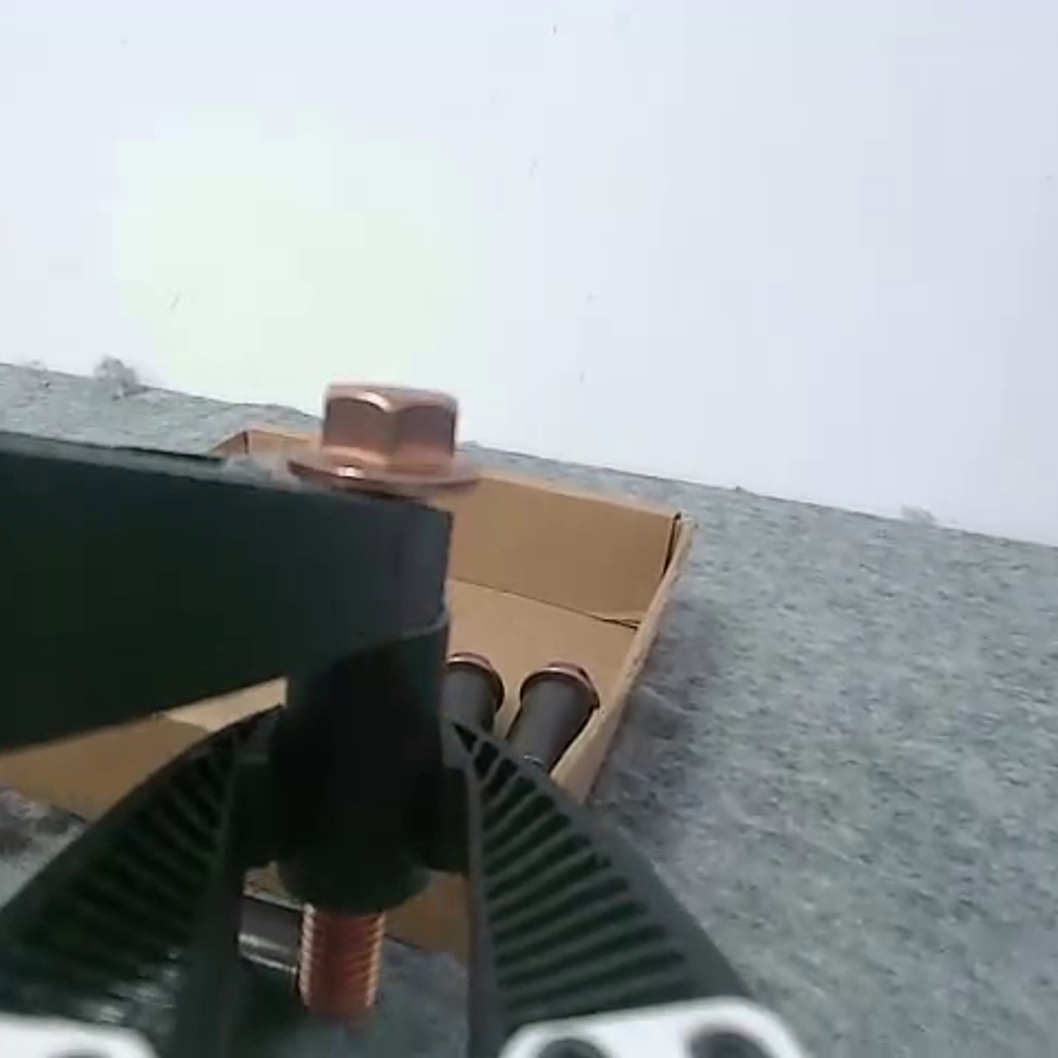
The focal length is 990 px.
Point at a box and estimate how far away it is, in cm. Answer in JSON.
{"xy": [565, 574], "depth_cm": 31.2}
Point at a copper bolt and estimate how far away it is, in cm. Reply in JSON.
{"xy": [340, 968], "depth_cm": 12.4}
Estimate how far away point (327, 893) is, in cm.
11.7
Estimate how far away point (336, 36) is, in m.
0.43
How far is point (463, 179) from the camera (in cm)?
42.9
